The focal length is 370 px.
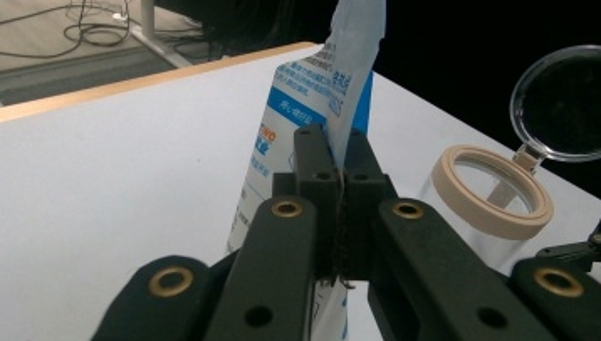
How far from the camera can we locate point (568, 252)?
0.851 feet

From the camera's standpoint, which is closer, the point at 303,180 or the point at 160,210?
the point at 303,180

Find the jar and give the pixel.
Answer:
[491, 190]

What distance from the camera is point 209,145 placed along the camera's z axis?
0.352 meters

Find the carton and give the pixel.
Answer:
(308,88)

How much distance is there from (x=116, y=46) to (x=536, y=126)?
1.897m

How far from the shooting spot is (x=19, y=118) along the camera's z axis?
0.320 metres

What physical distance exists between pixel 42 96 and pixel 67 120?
4.183 feet

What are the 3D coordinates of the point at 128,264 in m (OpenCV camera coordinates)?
(-0.114, 0.062, 0.243)

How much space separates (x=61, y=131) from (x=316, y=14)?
4.398 feet

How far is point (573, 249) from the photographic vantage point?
261mm

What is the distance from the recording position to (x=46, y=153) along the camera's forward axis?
297 millimetres

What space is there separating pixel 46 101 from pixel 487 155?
0.424 meters

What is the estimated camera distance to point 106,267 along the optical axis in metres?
0.238

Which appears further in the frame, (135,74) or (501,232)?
(135,74)

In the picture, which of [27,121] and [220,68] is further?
[220,68]

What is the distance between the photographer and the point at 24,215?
0.251 meters

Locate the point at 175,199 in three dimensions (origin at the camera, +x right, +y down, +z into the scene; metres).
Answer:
(-0.101, 0.023, 0.294)

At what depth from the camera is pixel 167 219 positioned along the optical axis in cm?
27.7
